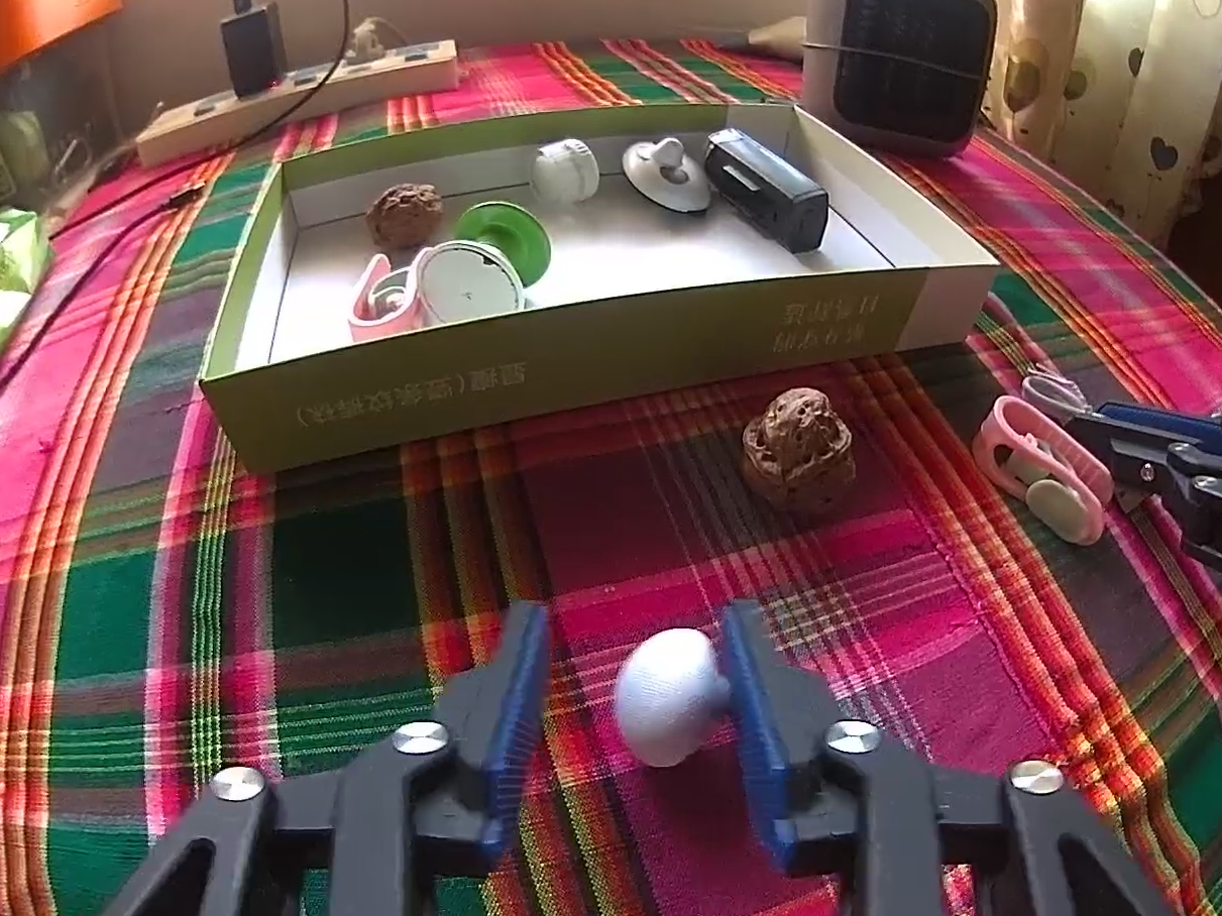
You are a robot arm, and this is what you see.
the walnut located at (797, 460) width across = 1.0 in.
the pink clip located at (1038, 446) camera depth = 6.1 in.
